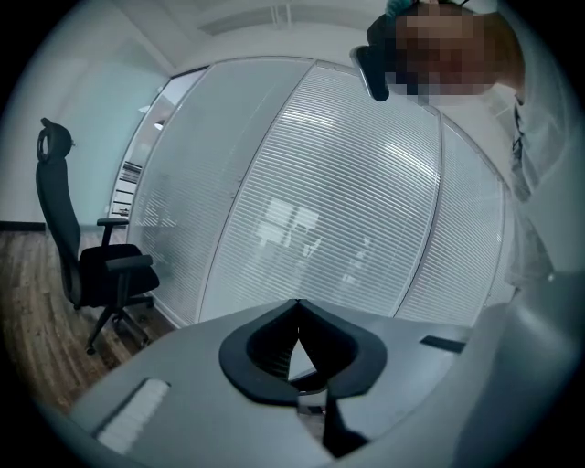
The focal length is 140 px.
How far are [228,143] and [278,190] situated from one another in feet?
1.594

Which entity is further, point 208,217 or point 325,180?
point 208,217

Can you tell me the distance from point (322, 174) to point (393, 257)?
59.8 centimetres

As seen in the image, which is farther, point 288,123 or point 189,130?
point 189,130

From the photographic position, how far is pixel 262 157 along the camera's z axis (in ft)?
2.383

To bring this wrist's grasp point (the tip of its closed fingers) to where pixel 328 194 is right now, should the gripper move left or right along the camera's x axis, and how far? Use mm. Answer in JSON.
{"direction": "right", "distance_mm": 176}

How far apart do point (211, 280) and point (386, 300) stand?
1.040 m

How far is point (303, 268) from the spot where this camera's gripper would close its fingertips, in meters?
0.607

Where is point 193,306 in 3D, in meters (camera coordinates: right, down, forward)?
(-0.696, 0.511, 0.769)

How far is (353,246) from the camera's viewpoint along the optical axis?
67.6cm

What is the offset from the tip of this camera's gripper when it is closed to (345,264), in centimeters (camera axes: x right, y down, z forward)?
(26.0, 10.9, 56.9)

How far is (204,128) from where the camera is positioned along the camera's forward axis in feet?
2.522

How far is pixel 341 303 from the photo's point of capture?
675 millimetres

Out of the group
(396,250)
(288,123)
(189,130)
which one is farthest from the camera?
(189,130)

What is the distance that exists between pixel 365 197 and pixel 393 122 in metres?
0.622

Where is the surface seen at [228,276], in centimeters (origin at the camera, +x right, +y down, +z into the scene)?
(-37.7, 25.3, 74.6)

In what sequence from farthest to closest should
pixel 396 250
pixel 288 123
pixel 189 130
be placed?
pixel 189 130 > pixel 288 123 > pixel 396 250

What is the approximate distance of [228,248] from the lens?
0.748 m

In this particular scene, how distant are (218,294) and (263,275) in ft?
1.126

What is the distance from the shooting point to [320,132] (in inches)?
27.27

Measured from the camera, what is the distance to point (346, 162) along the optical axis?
26.74 inches

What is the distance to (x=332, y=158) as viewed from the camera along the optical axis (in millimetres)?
687

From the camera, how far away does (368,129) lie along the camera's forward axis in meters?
0.661

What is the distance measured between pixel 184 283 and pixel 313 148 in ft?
3.945

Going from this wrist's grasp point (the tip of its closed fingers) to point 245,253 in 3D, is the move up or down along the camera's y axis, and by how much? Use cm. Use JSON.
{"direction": "down", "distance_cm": 5.9}

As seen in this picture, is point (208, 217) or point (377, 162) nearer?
point (377, 162)

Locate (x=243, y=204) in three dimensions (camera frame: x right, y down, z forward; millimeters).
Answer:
(-279, -164, 739)
